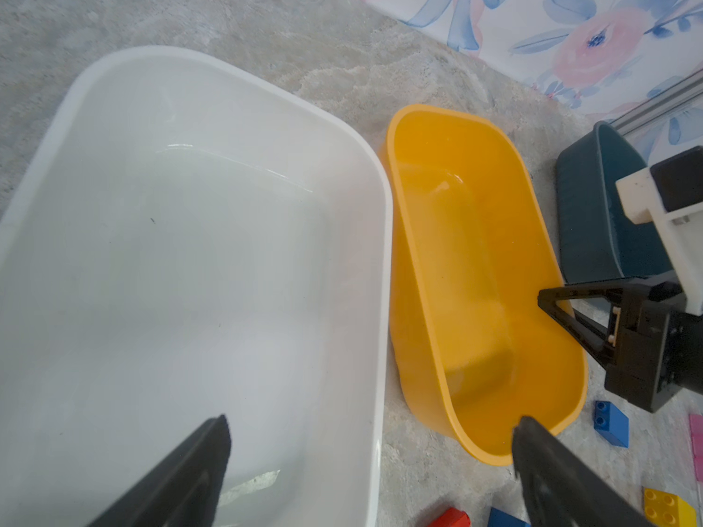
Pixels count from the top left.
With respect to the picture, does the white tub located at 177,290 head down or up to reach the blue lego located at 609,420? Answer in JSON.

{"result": "down"}

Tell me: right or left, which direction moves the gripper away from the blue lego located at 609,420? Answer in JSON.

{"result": "left"}

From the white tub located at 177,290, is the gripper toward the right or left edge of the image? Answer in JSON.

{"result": "right"}

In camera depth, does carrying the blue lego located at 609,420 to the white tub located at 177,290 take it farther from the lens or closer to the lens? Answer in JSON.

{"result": "closer"}

